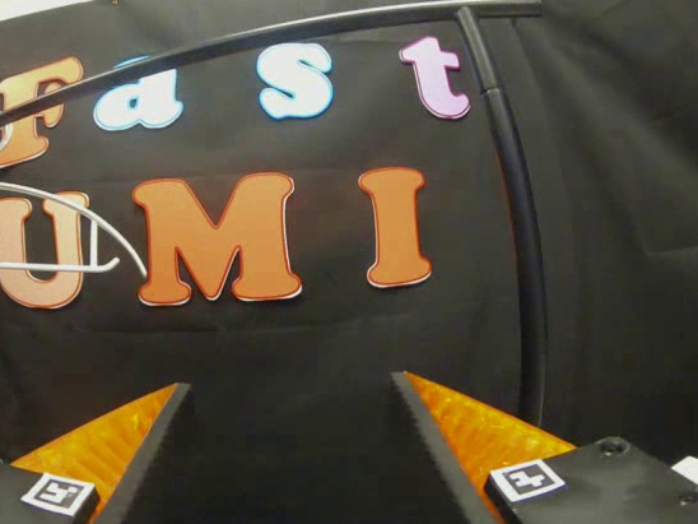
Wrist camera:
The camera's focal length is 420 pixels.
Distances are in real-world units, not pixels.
| point-to-point distance the spot at (46, 59)–the spot at (306, 72) | 78 centimetres |
| the spot at (572, 411) distance to camera | 110 centimetres |
| the spot at (547, 80) camera range | 119 centimetres |
| the spot at (584, 263) distance from lens | 115 centimetres |
